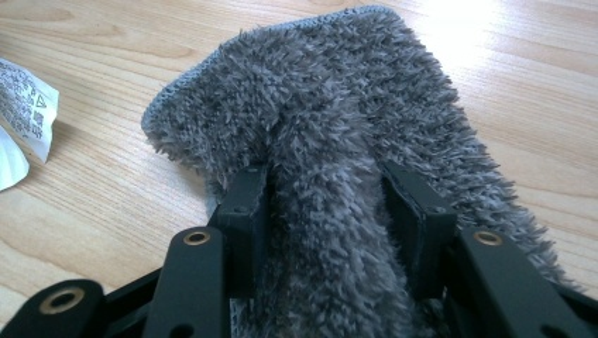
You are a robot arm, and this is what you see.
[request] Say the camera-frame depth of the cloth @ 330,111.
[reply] Approximately 91 mm
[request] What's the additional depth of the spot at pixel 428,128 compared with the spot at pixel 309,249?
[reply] Approximately 25 mm
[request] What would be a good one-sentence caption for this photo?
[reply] A black robot gripper closes around a fluffy grey cloth on a wooden surface.
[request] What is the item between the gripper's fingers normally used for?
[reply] It looks like a cleaning cloth, which is normally used for wiping or drying surfaces.
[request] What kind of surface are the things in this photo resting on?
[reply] They are resting on a light brown surface with a wood-grain pattern.
